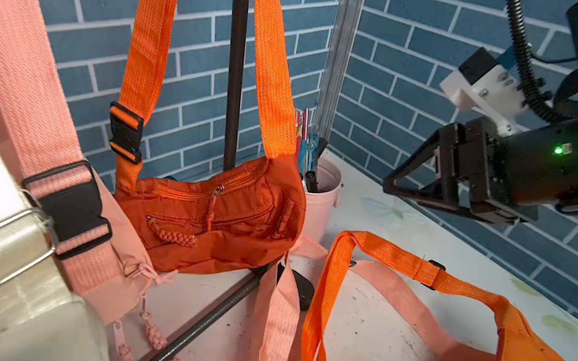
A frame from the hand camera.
[request] Where along the depth axis is the spot at pixel (206,310), counting from the camera? Roughly is fine.
[reply] 394 millimeters
[request] How much farther than the spot at pixel (518,184) is the spot at pixel (193,9) from the camera? Roughly is fine.
[reply] 198 millimeters
[request] Tell me the distance between the camera and the spot at pixel (192,197). Roughly is fine.
[reply] 447 millimeters
[request] The spot at pixel (69,293) or the spot at pixel (191,354), which one's closer?
[reply] the spot at pixel (69,293)
[request] At what distance from the camera does the spot at pixel (96,233) appear? Roughly is fine.
[reply] 228 millimeters
